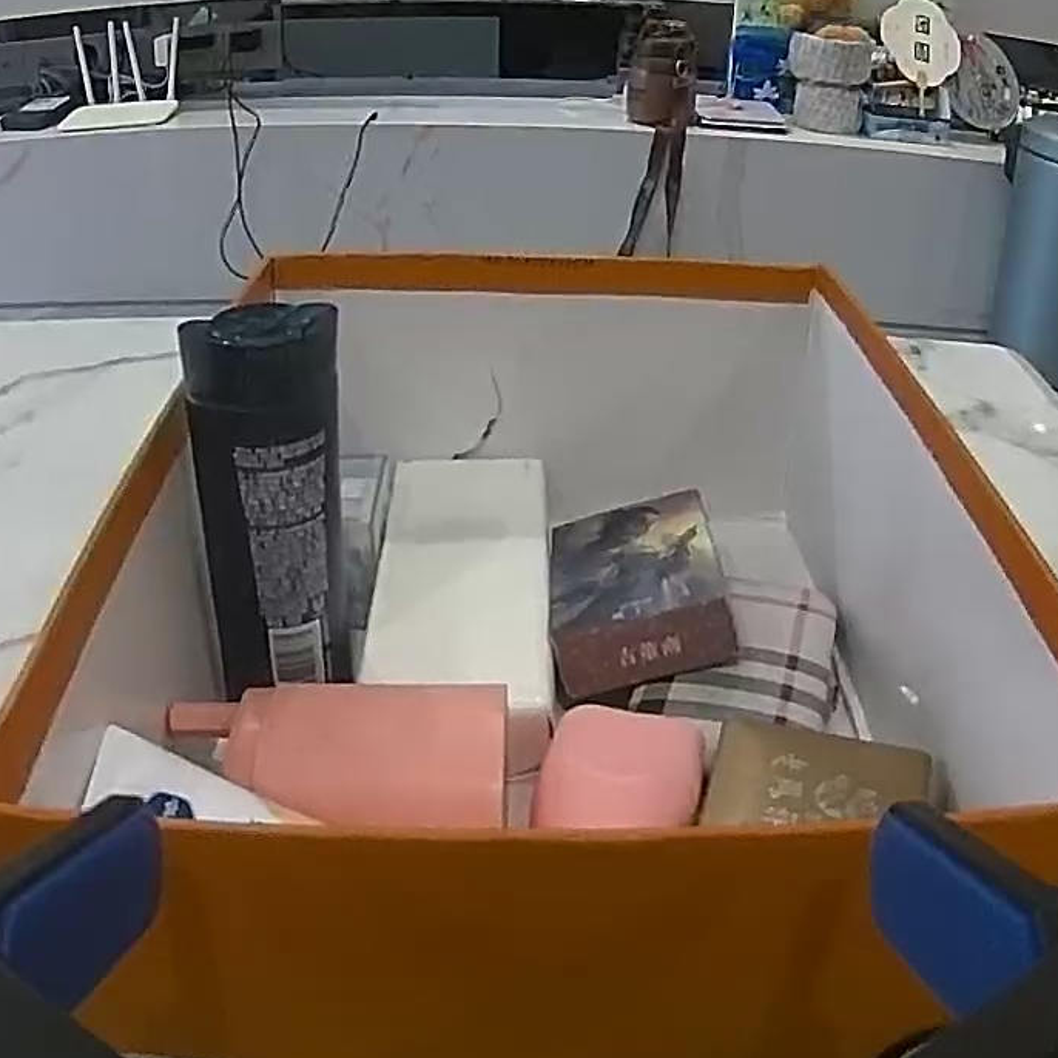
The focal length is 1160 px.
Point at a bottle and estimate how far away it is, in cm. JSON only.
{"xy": [262, 502], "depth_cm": 31.8}
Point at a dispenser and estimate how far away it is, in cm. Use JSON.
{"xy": [370, 756], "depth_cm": 28.6}
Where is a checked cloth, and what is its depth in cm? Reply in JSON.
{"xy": [756, 648], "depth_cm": 37.8}
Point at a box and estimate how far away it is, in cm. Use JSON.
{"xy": [540, 933], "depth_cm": 19.0}
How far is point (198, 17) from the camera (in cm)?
187.1
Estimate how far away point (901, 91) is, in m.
1.805
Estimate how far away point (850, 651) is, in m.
0.396
